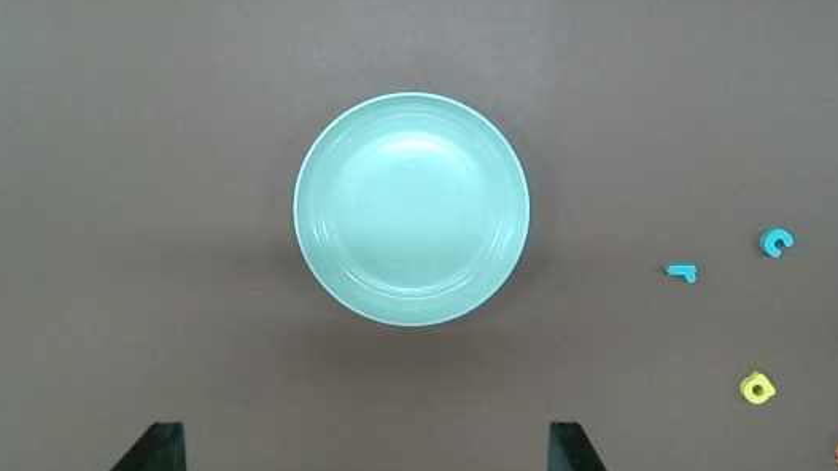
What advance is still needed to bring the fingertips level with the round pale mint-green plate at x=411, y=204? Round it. That'd be 0.38 meters.
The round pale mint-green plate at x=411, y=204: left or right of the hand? The round pale mint-green plate at x=411, y=204? right.
